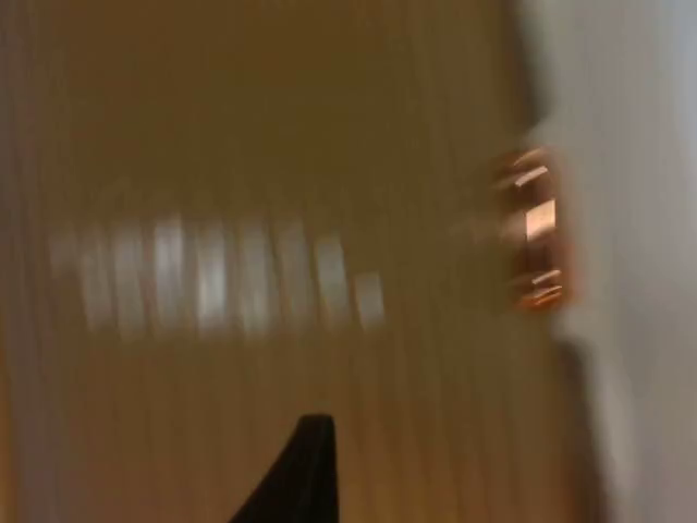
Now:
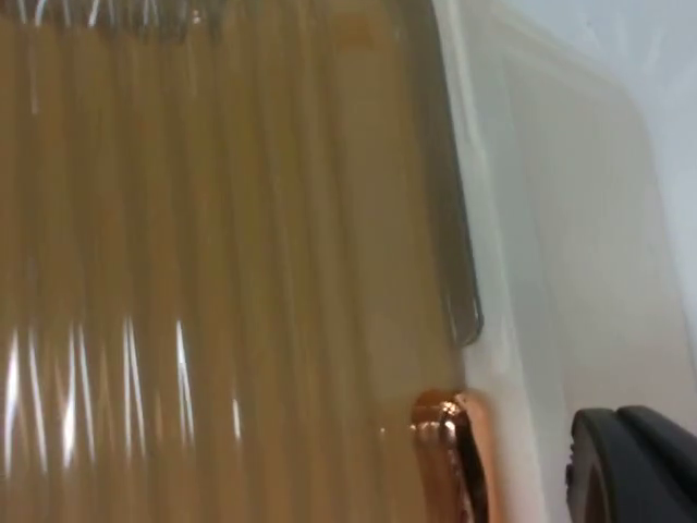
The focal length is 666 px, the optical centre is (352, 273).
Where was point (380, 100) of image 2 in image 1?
out of view
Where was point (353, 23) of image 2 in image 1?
out of view
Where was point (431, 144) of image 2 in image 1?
out of view
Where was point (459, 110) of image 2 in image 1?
out of view
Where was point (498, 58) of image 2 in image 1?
out of view
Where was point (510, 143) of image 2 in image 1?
out of view
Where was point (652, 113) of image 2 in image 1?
out of view
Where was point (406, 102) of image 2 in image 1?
out of view
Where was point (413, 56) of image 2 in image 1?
out of view
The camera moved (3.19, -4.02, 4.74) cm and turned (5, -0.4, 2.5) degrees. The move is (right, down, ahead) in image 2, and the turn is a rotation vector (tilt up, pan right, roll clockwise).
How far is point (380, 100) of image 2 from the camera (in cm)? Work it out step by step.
In image 1: out of view, so can't triangulate
Estimated depth ≈ 15.6 cm
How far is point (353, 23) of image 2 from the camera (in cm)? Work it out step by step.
In image 1: out of view, so can't triangulate
Estimated depth ≈ 15.9 cm
